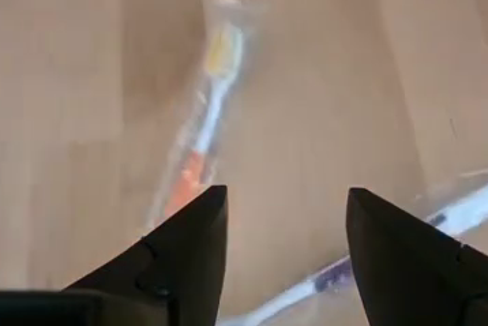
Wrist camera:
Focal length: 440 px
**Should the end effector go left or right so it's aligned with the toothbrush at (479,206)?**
Right.

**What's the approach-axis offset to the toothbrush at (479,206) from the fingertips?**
About 73 millimetres.

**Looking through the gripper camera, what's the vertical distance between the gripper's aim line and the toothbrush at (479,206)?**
43 millimetres down.

